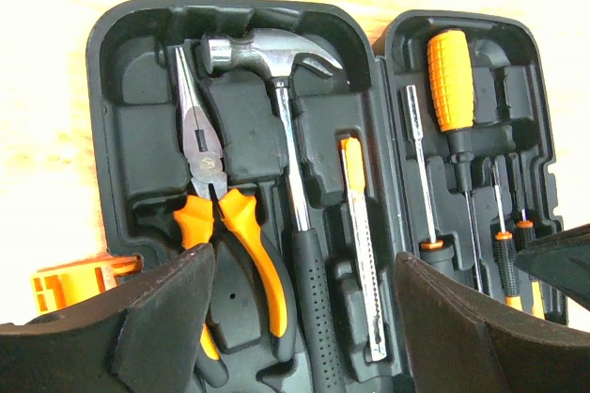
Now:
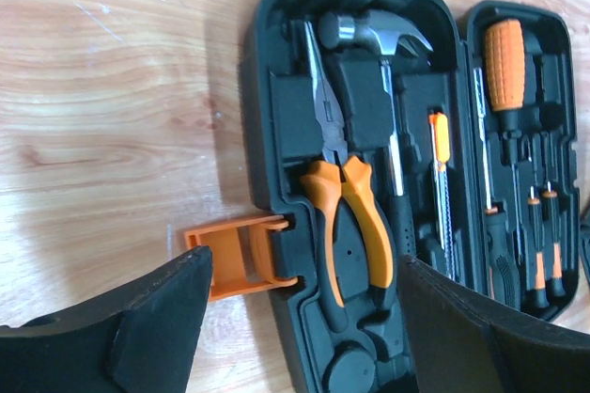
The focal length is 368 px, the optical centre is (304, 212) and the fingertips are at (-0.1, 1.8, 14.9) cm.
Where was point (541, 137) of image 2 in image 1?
[507, 159]
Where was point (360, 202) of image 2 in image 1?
[241, 239]
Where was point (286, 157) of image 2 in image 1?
[137, 193]
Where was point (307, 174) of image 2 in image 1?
[170, 211]
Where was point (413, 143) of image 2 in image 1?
[318, 172]
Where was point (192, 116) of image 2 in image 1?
[42, 151]
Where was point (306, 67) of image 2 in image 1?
[177, 94]
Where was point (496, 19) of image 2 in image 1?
[435, 30]
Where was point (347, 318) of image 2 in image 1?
[226, 371]
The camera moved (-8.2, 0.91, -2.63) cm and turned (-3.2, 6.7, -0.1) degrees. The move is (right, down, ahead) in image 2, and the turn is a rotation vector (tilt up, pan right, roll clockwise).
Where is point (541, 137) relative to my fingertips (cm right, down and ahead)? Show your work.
Same point in image 1: (507, 159)
Lens distortion: small
Corrected for the turn = (507, 159) rotated by (3.2, -6.7, 0.1) degrees = (456, 142)
Disparity in x = 456 − 541 = -85 px
Pixels from centre = 456 − 304 = 152 px
Depth = (focal length × move right − pixels from centre × move ahead) / disparity = (368 × (-8.2) − 152 × (-2.63)) / (-85) = (-3017.6 − (-399.76)) / (-85) = -2617.84 / (-85) = 30.8 cm
Right of the camera ≈ 20.1 cm
Down from the camera ≈ -6.3 cm
Offset = (right, down, depth) − fingertips = (20.1, -6.3, 30.8) − (-0.1, 1.8, 14.9) = (20.2, -8.1, 15.9) cm
Between the fingers? no
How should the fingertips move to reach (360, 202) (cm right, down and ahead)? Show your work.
Same point in image 1: (241, 239)
Lens distortion: small
Corrected for the turn = (241, 239) rotated by (3.2, -6.7, 0.1) degrees = (196, 219)
Disparity in x = 196 − 360 = -164 px
Pixels from centre = 196 − 304 = -108 px
Depth = (focal length × move right − pixels from centre × move ahead) / disparity = (368 × (-8.2) − (-108) × (-2.63)) / (-164) = (-3017.6 − 284.04) / (-164) = -3301.64 / (-164) = 20.1 cm
Right of the camera = (x − centre x) × depth / focal length = (360 − 304) × 20.1 / 368 = 3.1 cm
Down from the camera = (y − centre y) × depth / focal length = (202 − 212) × 20.1 / 368 = -0.5 cm
Offset = (right, down, depth) − fingertips = (3.1, -0.5, 20.1) − (-0.1, 1.8, 14.9) = (3.2, -2.3, 5.2) cm
Between the fingers? no
